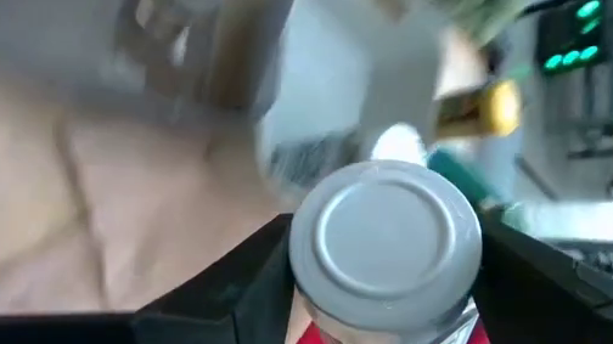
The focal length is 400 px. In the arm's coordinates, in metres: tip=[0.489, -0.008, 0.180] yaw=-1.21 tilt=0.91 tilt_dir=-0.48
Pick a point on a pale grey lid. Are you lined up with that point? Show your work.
Pale grey lid: pixel (384, 238)
Going straight down, the gripper lands at: (376, 235)
Error right in the image ≈ -0.013 m, after correcting for the viewing angle (in raw pixels, the point is right of the landing spot)
Error up in the image ≈ -0.001 m
Image right, in the arm's axes = (cos(yaw), sin(yaw)) = (cos(-1.21), sin(-1.21)) = (0.353, -0.936)
Image up, in the arm's axes = (-sin(yaw), cos(yaw)) = (0.936, 0.353)
Move = error right × image right + error up × image up = -0.013 × (0.353, -0.936) + (-0.001) × (0.936, 0.353) = (-0.006, 0.012) m
Goal = tip + move = (0.489, -0.008) + (-0.006, 0.012) = (0.483, 0.004) m
Distance to move = √((-0.006)² + 0.012²) = 0.013 m
Lined up (within 0.02 m)? 0.013 < 0.02, so yes
